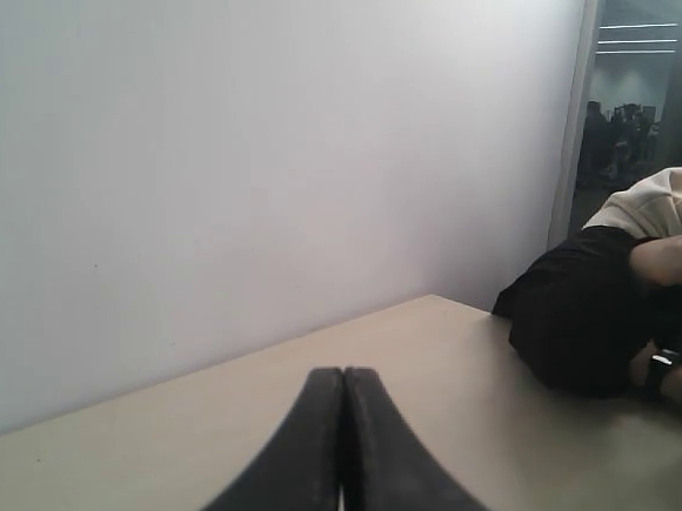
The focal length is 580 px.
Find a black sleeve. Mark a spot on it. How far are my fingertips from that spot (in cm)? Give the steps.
Where the fingertips would meet: pixel (350, 410), depth: about 12.0 cm
Black sleeve: pixel (581, 311), depth: about 64.2 cm
Ahead = object depth - fingertip depth = 64.2 - 12.0 = 52.2 cm
Right of the fingertips: about 26.2 cm
Down from the fingertips: about 3.0 cm
Distance = sqrt(ahead^2 + right^2 + down^2) = sqrt(52.2^2 + 26.2^2 + 3.0^2) = 58.5 cm
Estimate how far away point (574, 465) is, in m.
0.59
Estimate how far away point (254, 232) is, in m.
0.77
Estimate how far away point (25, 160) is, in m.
0.55
